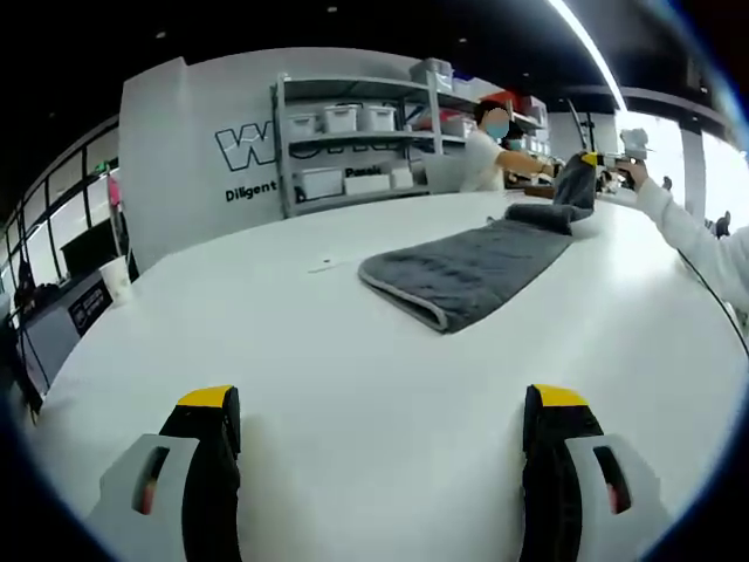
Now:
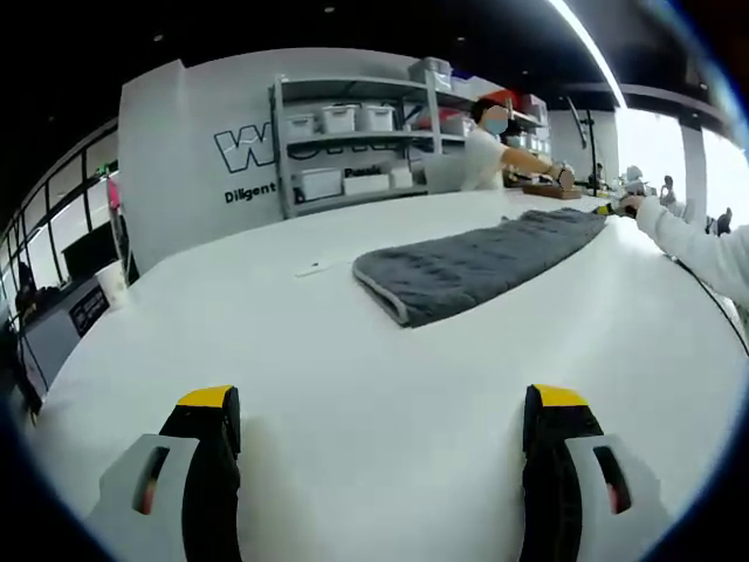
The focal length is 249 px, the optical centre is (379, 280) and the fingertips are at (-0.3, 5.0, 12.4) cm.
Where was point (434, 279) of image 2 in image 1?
[456, 281]
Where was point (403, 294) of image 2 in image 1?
[435, 298]
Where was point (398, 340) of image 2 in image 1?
[407, 341]
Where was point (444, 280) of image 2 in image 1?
[467, 281]
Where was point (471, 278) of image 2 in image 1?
[488, 278]
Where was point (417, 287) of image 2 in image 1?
[446, 290]
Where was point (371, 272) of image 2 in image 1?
[383, 276]
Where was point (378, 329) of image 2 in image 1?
[386, 330]
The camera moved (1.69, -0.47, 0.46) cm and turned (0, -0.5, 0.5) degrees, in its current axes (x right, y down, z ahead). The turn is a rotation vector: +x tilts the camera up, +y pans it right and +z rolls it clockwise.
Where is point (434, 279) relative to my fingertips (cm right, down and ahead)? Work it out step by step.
In image 1: (456, 281)
Lens distortion: too large to triangulate
Depth ≈ 23.9 cm
Right of the camera ≈ 5.4 cm
Down from the camera ≈ -0.2 cm
From the fingertips = (right, down, depth) − fingertips = (5.4, -0.2, 23.9) − (-0.3, 5.0, 12.4) = (5.7, -5.2, 11.5) cm
Between the fingers? no
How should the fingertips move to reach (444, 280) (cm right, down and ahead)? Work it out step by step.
In image 1: (467, 281)
Lens distortion: too large to triangulate
Depth ≈ 23.6 cm
Right of the camera = (x − centre x) × depth / focal length = (444 − 379) × 23.6 / 249 = 6.2 cm
Down from the camera = (y − centre y) × depth / focal length = (280 − 280) × 23.6 / 249 = 0.0 cm
From the fingertips = (right, down, depth) − fingertips = (6.2, 0.0, 23.6) − (-0.3, 5.0, 12.4) = (6.5, -5.0, 11.2) cm
Between the fingers? no
